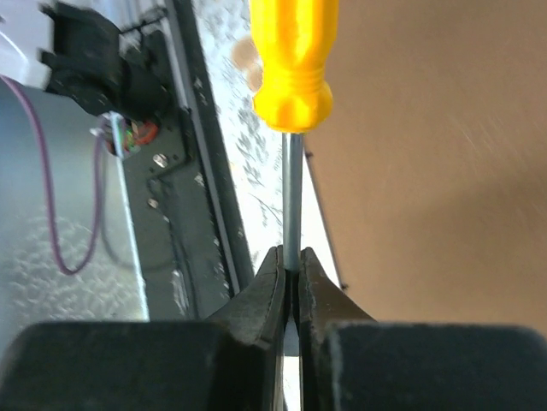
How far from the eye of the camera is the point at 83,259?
524 millimetres

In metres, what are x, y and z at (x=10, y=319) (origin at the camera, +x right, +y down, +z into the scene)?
(-0.407, 0.177, 0.590)

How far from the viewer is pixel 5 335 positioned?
0.59 m

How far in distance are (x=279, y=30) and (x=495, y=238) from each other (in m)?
0.27

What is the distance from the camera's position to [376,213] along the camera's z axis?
32.1 centimetres

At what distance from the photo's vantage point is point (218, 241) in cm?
42.5

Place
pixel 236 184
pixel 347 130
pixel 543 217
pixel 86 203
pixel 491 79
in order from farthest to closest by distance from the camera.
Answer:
pixel 86 203 → pixel 236 184 → pixel 347 130 → pixel 491 79 → pixel 543 217

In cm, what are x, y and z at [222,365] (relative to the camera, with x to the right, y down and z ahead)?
(-0.5, 1.5, 3.5)

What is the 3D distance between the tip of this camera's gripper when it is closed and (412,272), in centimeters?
18.9

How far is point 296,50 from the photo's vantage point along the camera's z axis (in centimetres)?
7.1

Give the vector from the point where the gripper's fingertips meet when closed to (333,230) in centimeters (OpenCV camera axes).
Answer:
(4.8, 0.3, 18.9)

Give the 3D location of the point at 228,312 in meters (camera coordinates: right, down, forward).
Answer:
(-0.010, 0.024, 0.085)

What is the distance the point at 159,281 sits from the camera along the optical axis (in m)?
0.45

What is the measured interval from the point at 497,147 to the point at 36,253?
2.050ft

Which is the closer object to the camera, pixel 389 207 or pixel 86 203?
pixel 389 207

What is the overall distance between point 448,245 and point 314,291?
23.4 centimetres

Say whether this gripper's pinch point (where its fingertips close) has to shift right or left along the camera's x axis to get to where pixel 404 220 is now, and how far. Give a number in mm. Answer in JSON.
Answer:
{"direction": "right", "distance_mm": 103}

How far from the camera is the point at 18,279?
593 millimetres

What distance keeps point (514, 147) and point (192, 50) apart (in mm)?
383

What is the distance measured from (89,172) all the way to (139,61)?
17.1 centimetres

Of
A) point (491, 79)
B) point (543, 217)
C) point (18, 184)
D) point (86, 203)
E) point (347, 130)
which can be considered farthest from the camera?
point (18, 184)

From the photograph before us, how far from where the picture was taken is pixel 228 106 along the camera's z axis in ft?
1.44

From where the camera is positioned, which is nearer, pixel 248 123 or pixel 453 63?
pixel 453 63

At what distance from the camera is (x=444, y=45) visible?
1.016 feet

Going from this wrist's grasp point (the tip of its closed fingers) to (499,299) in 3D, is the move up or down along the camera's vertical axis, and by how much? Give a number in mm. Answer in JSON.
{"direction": "down", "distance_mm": 51}

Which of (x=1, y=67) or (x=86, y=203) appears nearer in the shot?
(x=1, y=67)

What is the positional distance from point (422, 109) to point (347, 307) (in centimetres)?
27.5
